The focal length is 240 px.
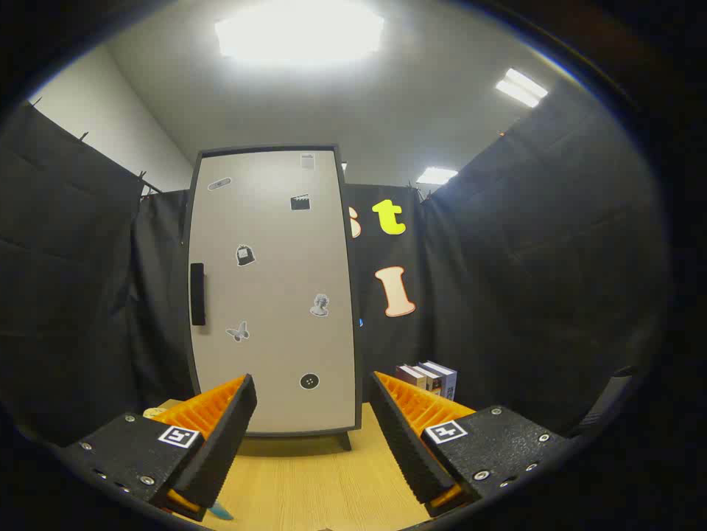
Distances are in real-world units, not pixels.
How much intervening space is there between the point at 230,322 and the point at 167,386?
3.286ft

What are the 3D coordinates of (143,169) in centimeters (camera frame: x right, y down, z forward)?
(-168.4, -97.5, 127.3)

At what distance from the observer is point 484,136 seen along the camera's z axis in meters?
2.076

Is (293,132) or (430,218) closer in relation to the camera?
(430,218)

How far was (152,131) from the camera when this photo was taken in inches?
50.39

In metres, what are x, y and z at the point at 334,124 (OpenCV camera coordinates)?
(-0.119, -1.638, 2.050)

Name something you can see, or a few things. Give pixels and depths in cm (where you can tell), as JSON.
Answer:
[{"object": "closed cabinet door", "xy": [275, 295], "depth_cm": 45.7}, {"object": "wooden counter", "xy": [315, 479]}, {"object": "dark handle", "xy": [197, 293], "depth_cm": 40.1}]

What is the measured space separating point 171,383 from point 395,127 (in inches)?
119.62

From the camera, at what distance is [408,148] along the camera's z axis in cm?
251.2

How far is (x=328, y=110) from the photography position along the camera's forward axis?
183.4cm

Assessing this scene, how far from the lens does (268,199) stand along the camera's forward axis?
1.622ft

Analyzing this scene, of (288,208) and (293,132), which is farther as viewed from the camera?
(293,132)

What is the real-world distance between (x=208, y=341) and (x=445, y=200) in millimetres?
1182

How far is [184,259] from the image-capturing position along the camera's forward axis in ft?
1.372

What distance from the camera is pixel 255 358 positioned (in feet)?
1.370

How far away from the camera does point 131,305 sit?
86.4 cm

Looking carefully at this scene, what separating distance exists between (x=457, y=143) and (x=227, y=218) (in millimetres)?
2870

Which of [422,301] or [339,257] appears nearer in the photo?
[339,257]
